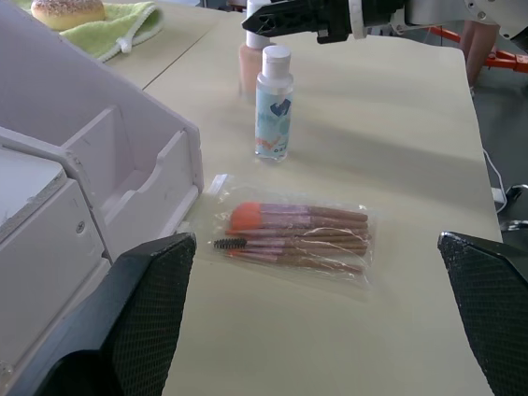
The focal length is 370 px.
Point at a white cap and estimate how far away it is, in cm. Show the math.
Position in the image: (276, 55)
Opposite edges: (276, 46), (276, 78)
Apparent size = 78 − 46 = 32 px
Physical size ≈ 2.5 cm
Distance from the camera = focal length × physical size ÷ apparent size = 370 × 2.5 ÷ 32 = 28.9 cm
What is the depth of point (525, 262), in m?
0.072
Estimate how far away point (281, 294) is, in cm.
24.8
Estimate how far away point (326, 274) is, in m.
0.261
